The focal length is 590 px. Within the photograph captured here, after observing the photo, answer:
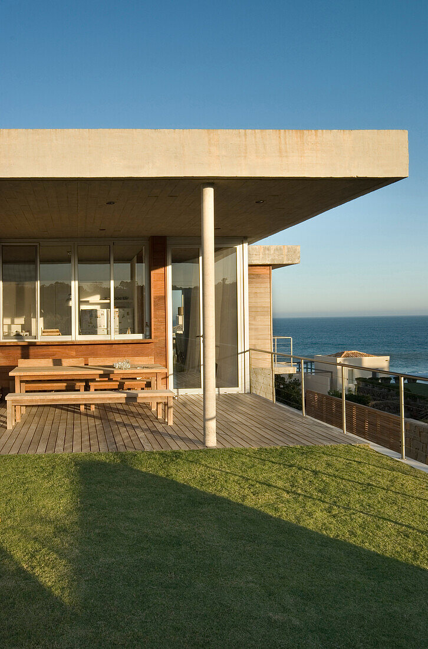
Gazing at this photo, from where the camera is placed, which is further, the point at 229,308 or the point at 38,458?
the point at 229,308

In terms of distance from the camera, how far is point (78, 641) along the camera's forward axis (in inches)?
107

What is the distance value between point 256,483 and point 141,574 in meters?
1.90

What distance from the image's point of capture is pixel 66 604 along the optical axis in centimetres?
304

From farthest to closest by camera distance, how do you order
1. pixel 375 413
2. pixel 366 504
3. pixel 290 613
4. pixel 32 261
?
pixel 375 413 > pixel 32 261 > pixel 366 504 > pixel 290 613

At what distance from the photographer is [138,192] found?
6.43 meters

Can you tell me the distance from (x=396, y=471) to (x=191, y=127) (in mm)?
3846

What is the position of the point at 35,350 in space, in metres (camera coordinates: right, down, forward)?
(-2.99, 0.43, 9.86)

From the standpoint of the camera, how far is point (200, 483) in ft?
16.8

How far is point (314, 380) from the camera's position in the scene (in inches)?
1254

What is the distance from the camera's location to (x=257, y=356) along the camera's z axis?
37.4ft

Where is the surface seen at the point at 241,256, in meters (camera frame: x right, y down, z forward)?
(0.48, -1.18, 10.30)

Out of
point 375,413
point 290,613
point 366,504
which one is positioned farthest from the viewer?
point 375,413

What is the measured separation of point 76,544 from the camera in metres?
3.82

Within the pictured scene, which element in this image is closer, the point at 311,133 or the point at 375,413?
the point at 311,133

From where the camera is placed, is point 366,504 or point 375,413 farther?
point 375,413

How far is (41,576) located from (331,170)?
175 inches

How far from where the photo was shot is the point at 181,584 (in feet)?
10.9

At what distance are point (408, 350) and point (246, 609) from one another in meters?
75.9

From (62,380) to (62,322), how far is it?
1216 millimetres

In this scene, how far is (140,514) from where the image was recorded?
14.3ft

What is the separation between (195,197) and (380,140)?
6.98 ft

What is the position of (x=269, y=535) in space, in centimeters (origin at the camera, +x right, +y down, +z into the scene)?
(38, 144, 403)
